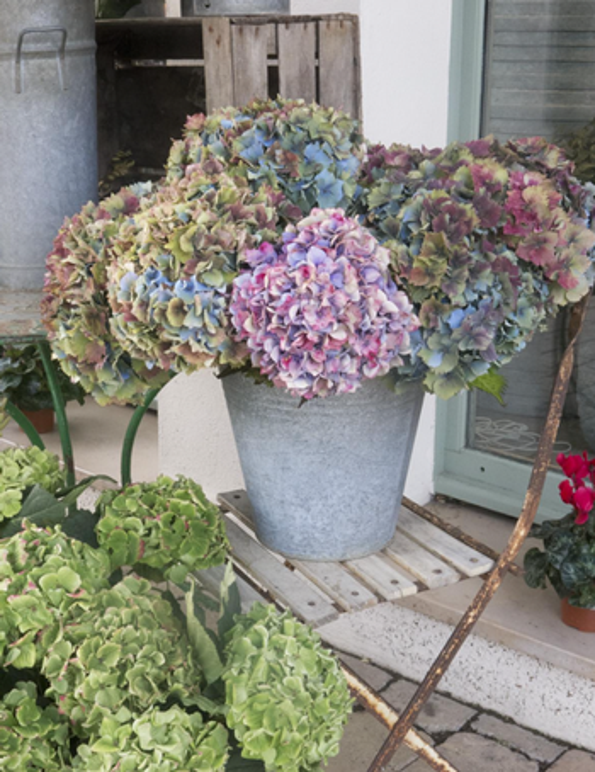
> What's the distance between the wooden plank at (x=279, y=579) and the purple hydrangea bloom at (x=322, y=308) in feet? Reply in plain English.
That's roughly 1.3 feet.
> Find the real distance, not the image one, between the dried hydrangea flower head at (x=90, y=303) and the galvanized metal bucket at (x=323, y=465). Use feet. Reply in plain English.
I'd say 1.1 feet.
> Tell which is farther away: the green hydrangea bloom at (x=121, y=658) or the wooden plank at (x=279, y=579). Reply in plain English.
The wooden plank is farther.
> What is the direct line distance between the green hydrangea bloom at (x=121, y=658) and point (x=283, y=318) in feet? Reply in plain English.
Straight line: 1.3 feet.
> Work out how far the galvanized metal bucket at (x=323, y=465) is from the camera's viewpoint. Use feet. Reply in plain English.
Somewhere near 5.8 feet.
